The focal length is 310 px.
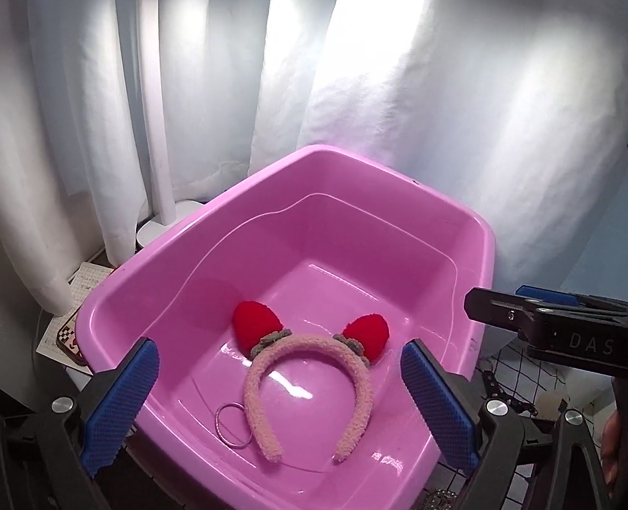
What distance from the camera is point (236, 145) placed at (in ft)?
1.71

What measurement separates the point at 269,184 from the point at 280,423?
0.874ft

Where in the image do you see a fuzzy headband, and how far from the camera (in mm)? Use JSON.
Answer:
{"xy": [308, 344], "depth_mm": 361}

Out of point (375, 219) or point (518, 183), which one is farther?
point (375, 219)

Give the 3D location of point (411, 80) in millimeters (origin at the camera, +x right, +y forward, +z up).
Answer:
(110, 288, 186)

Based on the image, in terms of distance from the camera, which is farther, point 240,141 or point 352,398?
point 240,141

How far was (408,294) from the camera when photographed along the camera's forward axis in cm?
43.4

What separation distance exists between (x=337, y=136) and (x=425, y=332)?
26.5 cm

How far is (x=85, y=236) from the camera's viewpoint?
0.40 metres

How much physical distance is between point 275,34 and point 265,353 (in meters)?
0.40

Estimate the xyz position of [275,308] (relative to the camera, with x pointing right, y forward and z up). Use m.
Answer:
(-0.052, 0.424, -0.074)

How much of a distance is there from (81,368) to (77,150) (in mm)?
290

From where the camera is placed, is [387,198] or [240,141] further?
[240,141]

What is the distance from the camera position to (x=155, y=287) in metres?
0.24

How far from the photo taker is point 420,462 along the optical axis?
14.5 centimetres

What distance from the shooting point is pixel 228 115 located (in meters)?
0.47

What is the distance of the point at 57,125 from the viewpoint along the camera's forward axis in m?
0.27

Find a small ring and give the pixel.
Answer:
(232, 426)

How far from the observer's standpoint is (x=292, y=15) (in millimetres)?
306
